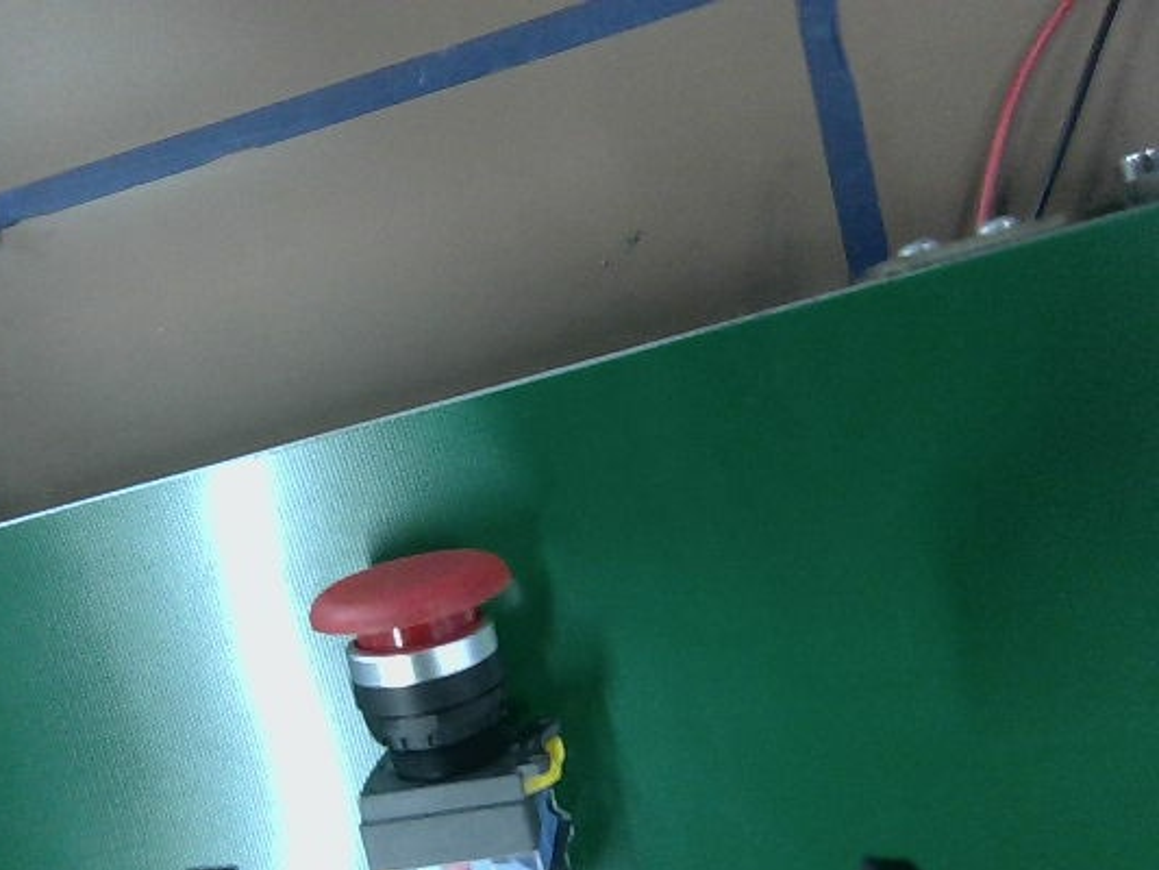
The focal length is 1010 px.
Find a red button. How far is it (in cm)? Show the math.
Location: (422, 599)
Endpoints: (311, 623), (507, 584)
Apparent span = √((507 - 311)² + (623 - 584)²) = 200 px
Physical span ≈ 3.9 cm
Depth = focal length × physical span / apparent span = 1010 × 3.9 / 200 = 19.7 cm
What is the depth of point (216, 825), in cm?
22.7
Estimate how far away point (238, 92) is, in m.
0.280
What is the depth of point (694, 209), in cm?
26.0
